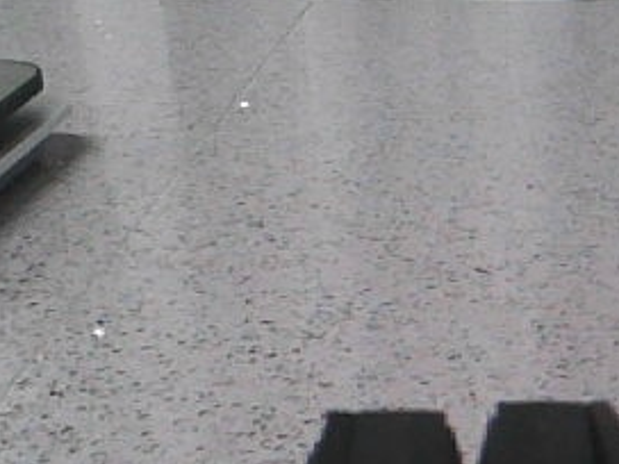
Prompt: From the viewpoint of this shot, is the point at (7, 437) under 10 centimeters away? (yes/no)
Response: No

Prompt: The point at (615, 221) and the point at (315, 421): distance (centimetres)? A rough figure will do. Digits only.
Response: 15

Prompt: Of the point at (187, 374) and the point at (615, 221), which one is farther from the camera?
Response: point at (615, 221)

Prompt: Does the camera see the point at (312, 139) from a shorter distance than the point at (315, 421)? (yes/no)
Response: No

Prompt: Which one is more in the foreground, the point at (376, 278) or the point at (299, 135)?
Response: point at (376, 278)

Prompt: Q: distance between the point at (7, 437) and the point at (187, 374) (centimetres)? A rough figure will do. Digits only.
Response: 5

